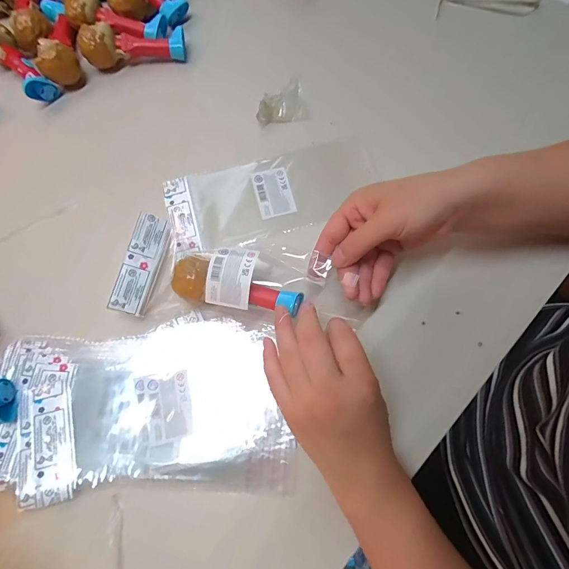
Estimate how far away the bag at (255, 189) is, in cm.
37.7
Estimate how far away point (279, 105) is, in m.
0.391
